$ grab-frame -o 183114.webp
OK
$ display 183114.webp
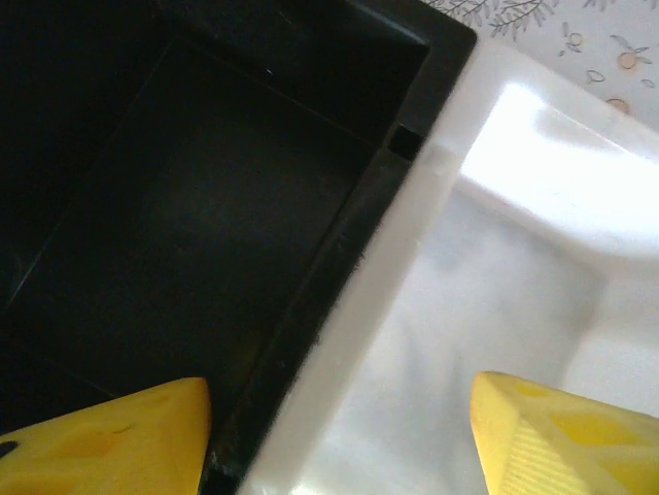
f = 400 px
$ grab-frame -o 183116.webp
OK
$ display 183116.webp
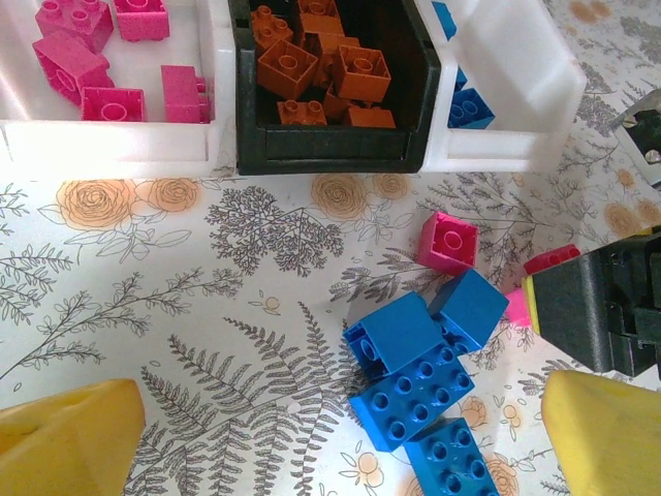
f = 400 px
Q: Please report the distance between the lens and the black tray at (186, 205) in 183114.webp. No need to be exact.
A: About 17 cm from the camera.
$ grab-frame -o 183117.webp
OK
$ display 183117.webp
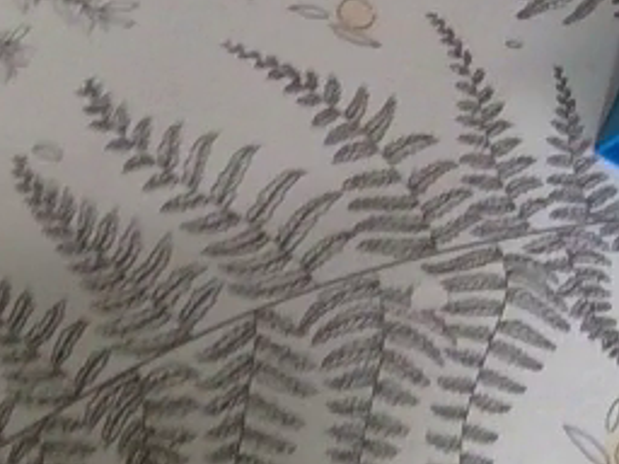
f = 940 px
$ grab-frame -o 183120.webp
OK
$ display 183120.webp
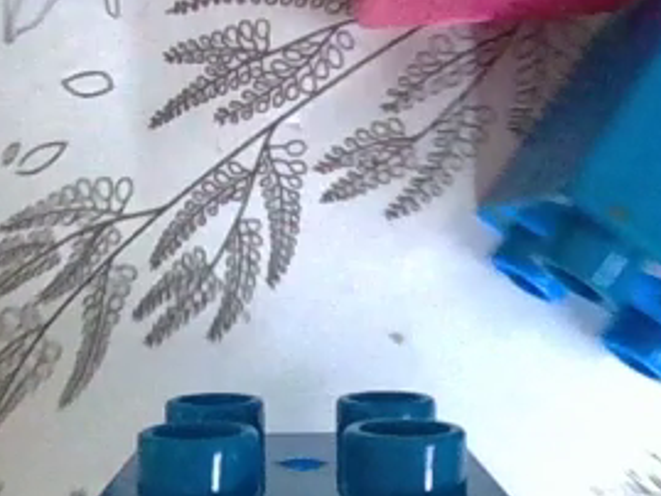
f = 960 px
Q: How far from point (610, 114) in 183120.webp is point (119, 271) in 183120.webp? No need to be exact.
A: I'd say 6 cm.
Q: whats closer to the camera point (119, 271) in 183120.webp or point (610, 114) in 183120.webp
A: Closer: point (610, 114) in 183120.webp
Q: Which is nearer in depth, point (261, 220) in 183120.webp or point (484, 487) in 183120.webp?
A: Point (484, 487) in 183120.webp is in front.
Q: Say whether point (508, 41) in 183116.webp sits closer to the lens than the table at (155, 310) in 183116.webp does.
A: No.
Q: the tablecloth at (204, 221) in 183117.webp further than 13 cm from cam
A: Yes.
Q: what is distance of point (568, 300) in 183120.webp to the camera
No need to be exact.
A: 12 cm.
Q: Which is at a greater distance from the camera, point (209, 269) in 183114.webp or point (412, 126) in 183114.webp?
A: I'd go with point (209, 269) in 183114.webp.
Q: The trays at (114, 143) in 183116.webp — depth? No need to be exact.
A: Roughly 20 cm.
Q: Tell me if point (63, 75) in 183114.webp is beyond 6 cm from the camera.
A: Yes.
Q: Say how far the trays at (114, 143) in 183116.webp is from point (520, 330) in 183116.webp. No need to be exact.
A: About 27 cm apart.
